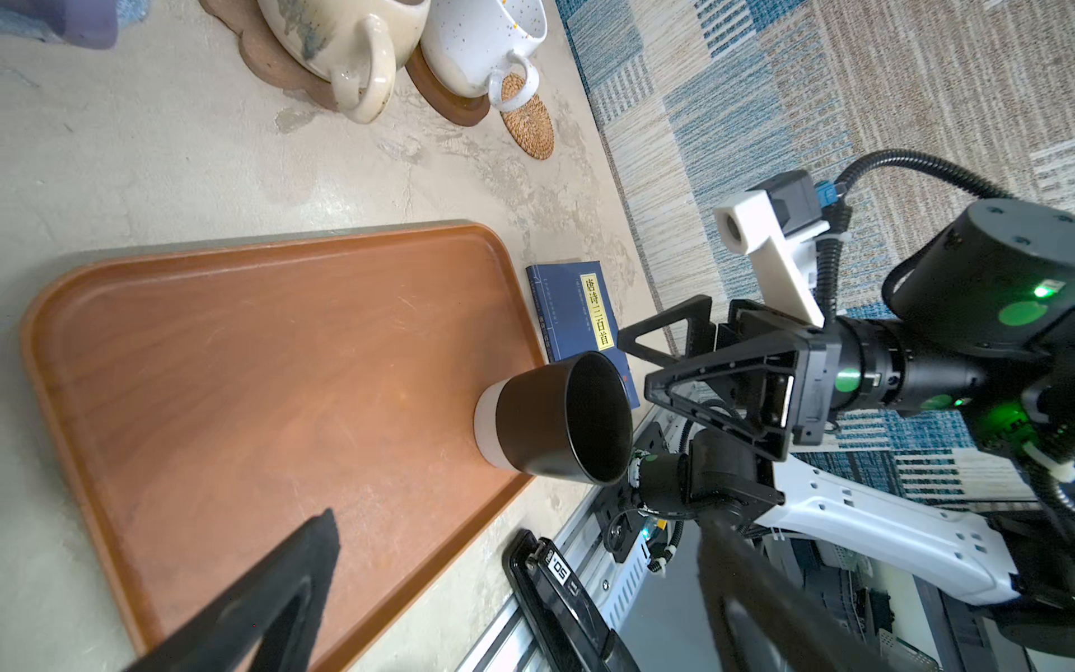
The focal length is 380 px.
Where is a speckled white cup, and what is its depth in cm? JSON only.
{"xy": [479, 36], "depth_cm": 32.0}
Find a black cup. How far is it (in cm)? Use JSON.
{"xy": [550, 416], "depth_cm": 24.6}
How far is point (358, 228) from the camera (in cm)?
28.0
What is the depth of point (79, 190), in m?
0.178
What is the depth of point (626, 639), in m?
0.392
